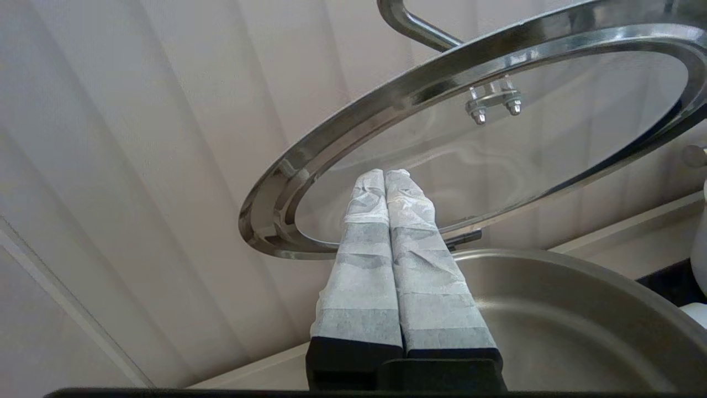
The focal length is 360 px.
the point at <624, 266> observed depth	0.493 m
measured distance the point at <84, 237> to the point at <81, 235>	0.003 m
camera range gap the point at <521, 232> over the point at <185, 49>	0.204 m
